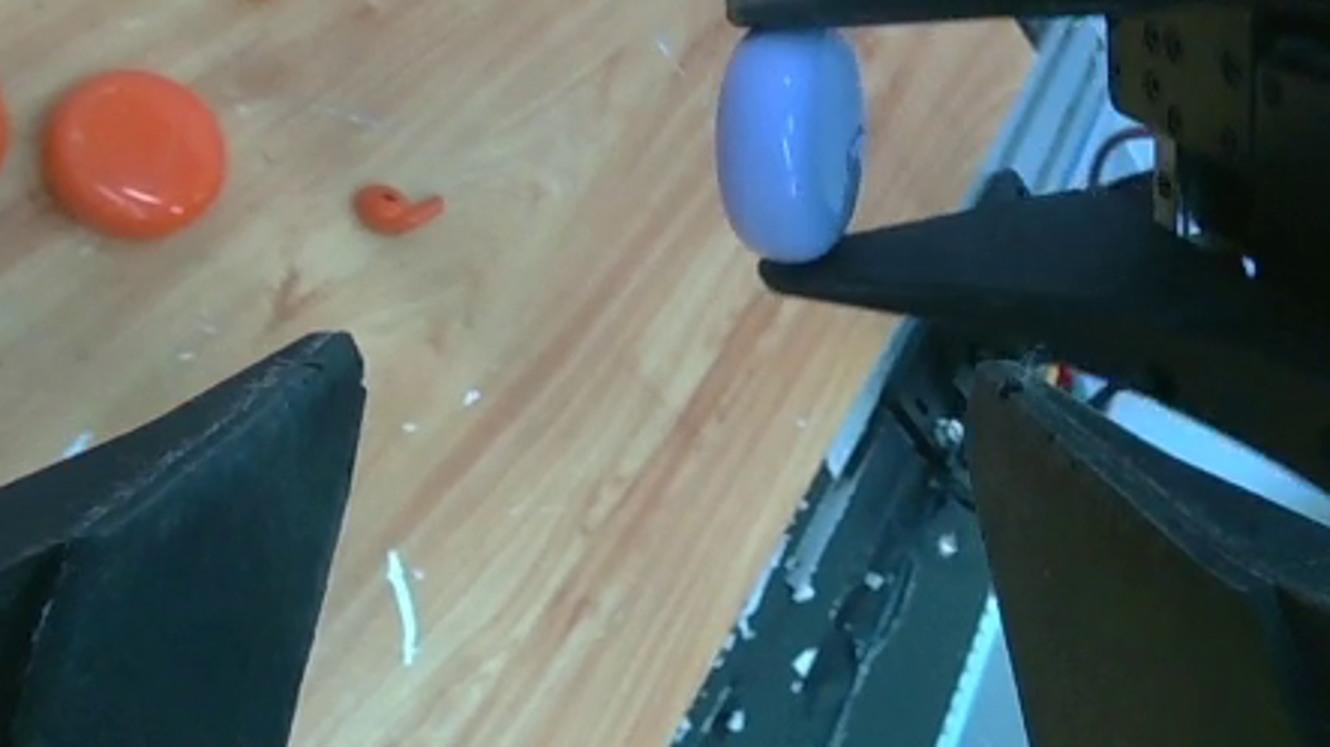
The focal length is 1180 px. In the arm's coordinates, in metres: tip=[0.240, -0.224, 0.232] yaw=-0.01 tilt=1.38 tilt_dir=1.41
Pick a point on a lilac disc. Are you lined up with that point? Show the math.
Lilac disc: at (791, 139)
Where the gripper would land if lowered vertically: (115, 564)
Error right in the image ≈ 0.045 m
Error up in the image ≈ 0.058 m
Image right, in the arm's axes = (cos(yaw), sin(yaw)) = (cos(-0.01), sin(-0.01)) = (1.000, -0.010)
Image up, in the arm's axes = (-sin(yaw), cos(yaw)) = (0.010, 1.000)
Move = error right × image right + error up × image up = 0.045 × (1.000, -0.010) + 0.058 × (0.010, 1.000) = (0.046, 0.058) m
New position = tip + move = (0.240, -0.224) + (0.046, 0.058) = (0.286, -0.166) m
Length of the move = √(0.046² + 0.058²) = 0.074 m
Lined up (within 0.02 m)? 0.074 ≥ 0.02, so no
